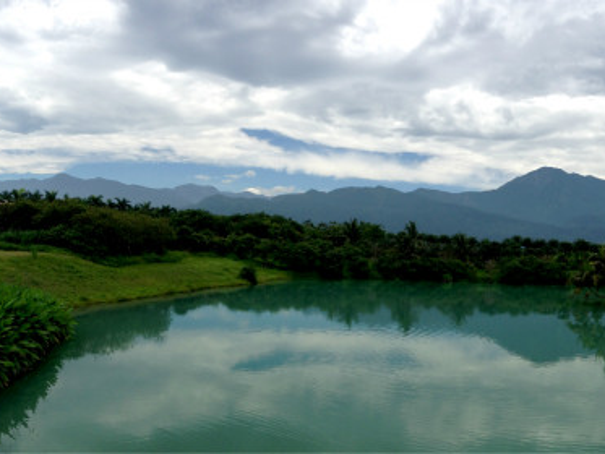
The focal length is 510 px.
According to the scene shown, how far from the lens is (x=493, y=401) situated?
49.7 ft

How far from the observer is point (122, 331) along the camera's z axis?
88.1ft

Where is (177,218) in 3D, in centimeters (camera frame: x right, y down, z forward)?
(-1621, -117, 6973)

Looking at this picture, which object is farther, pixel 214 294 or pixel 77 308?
pixel 214 294

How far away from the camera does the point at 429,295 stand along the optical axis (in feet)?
146

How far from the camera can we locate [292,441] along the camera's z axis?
40.3 ft

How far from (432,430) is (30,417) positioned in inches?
426

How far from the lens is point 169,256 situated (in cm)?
5404

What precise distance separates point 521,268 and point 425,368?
38.5 meters

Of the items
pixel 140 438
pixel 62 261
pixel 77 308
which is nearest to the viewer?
pixel 140 438

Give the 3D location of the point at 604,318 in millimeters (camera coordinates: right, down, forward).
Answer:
(20193, 6149, 32267)

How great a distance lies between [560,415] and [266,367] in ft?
34.3

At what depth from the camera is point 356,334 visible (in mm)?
26458

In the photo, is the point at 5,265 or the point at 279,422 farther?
the point at 5,265

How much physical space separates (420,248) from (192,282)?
90.7 ft

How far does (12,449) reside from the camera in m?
12.7

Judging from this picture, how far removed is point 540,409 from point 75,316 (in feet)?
83.6

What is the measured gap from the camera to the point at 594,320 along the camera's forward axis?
31.6 m

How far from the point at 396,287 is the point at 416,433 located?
3898cm

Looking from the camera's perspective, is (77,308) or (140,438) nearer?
(140,438)

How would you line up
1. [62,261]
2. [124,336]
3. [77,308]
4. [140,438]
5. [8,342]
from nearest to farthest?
1. [140,438]
2. [8,342]
3. [124,336]
4. [77,308]
5. [62,261]

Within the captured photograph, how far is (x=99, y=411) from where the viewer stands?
1496cm

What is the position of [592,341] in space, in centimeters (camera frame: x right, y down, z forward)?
(1498, 591, 2494)
